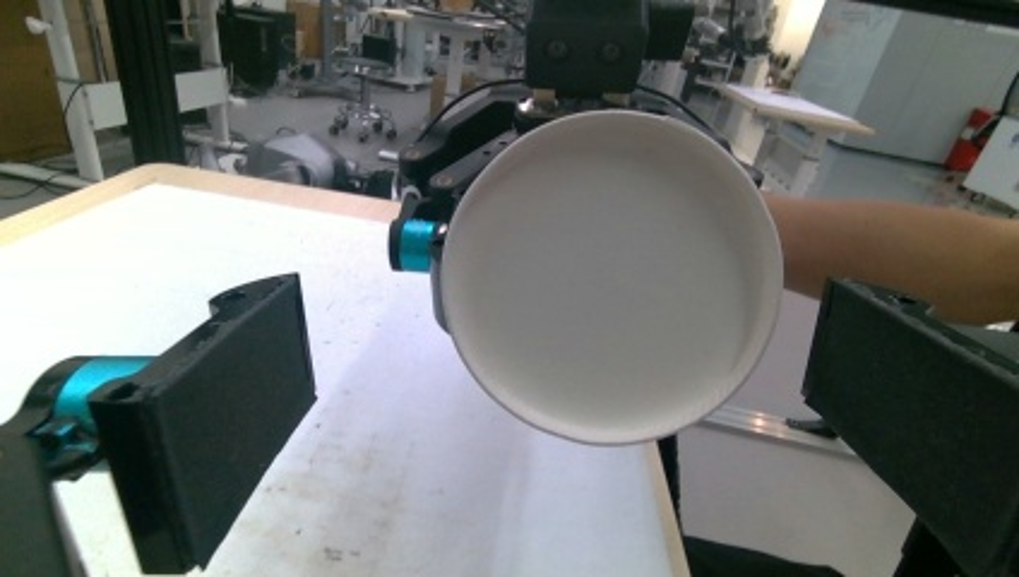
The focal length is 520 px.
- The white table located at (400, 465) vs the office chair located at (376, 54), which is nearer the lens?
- The white table is closest.
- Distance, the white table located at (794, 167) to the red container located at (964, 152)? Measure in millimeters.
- I'd say 2160 mm.
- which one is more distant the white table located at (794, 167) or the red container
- It would be the red container.
